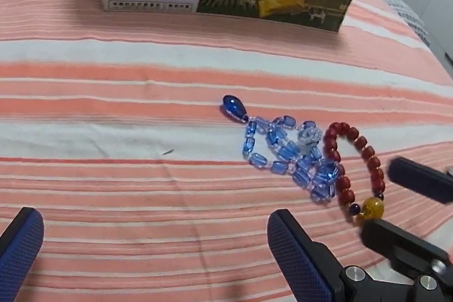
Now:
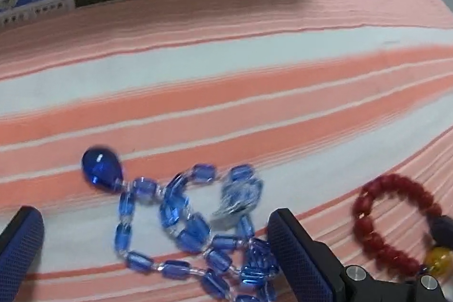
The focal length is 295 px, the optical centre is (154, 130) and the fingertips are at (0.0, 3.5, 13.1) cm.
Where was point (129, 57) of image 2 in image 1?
[238, 52]
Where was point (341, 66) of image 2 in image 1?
[360, 88]
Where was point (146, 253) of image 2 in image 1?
[263, 155]
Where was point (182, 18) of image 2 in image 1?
[265, 37]
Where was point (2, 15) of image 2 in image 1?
out of view
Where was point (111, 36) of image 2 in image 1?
[223, 37]
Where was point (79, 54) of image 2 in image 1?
[204, 41]
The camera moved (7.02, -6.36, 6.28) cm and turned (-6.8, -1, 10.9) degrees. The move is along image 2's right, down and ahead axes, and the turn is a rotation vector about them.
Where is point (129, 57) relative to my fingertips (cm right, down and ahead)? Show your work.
Match in image 1: (238, 52)
Lens distortion: small
With the camera's turn undone = (238, 52) rotated by (6.8, 1, -10.9) degrees = (227, -3)
Disparity in x = 227 - 129 = 98 px
Pixels from centre = 227 - 154 = 73 px
Depth = (focal length * move right - pixels from centre * move ahead) / disparity = (295 * 7.02 - 73 * 6.28) / 98 = (2070.9 - 458.44) / 98 = 1612.46 / 98 = 16.5 cm
Right of the camera = (x - centre x) * depth / focal length = (129 - 154) * 16.5 / 295 = -1.4 cm
Down from the camera = (y - centre y) * depth / focal length = (57 - 130) * 16.5 / 295 = -4.1 cm
From the fingertips = (right, down, depth) - fingertips = (-1.4, -4.1, 16.5) - (0.0, 3.5, 13.1) = (-1.4, -7.6, 3.4) cm
If I closed now, would that point be between the fingertips? no
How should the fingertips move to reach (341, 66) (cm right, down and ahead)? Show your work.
Match in image 1: (360, 88)
Lens distortion: too large to triangulate
Estimated depth: about 15.8 cm
Right of the camera: about 12.0 cm
Down from the camera: about -4.1 cm
From the fingertips = (right, down, depth) - fingertips = (12.0, -4.1, 15.8) - (0.0, 3.5, 13.1) = (12.0, -7.6, 2.7) cm
If I closed now, would that point be between the fingertips? no
